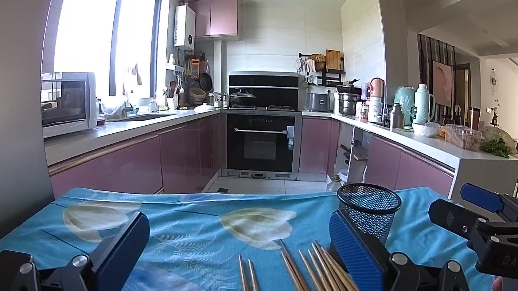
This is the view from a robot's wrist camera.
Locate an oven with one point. 260,142
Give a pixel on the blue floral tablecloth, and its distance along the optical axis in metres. 185,235, 0.33m
